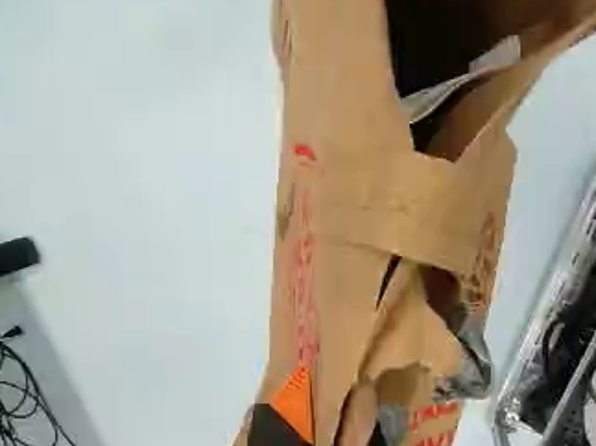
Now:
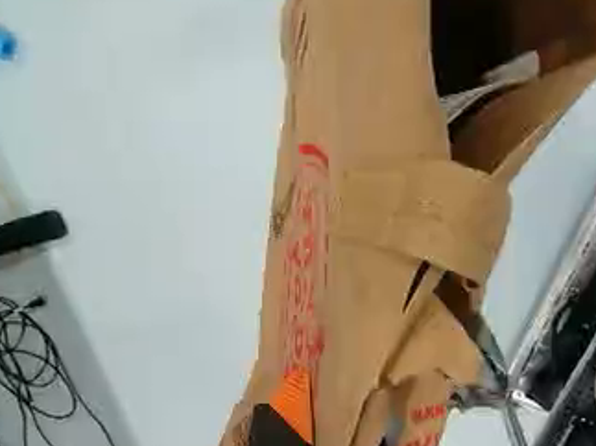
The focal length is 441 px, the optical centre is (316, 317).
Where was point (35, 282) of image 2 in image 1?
[11, 312]
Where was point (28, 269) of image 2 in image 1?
[4, 298]
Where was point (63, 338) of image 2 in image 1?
[41, 367]
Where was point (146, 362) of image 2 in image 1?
[126, 390]
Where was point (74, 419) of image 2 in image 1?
out of view
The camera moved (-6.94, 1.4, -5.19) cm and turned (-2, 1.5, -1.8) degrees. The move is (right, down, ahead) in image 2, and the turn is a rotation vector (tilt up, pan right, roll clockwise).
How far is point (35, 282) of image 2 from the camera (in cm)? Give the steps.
Match in image 1: (11, 312)
Lens distortion: small
Corrected for the turn = (11, 312) rotated by (2, -1.5, 1.8) degrees = (-6, 286)
Parallax in x = -6 − 35 = -41 px
Pixels from centre = -6 − 316 = -322 px
Depth = (focal length × move right − pixels from centre × move ahead) / parallax = (441 × (-6.94) − (-322) × (-5.19)) / (-41) = (-3060.54 − 1671.18) / (-41) = -4731.72 / (-41) = 115.4 cm
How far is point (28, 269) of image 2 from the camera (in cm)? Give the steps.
Match in image 1: (4, 298)
Lens distortion: small
Corrected for the turn = (4, 298) rotated by (2, -1.5, 1.8) degrees = (-13, 272)
Parallax in x = -13 − 28 = -41 px
Pixels from centre = -13 − 316 = -329 px
Depth = (focal length × move right − pixels from centre × move ahead) / parallax = (441 × (-6.94) − (-329) × (-5.19)) / (-41) = (-3060.54 − 1707.51) / (-41) = -4768.05 / (-41) = 116.3 cm
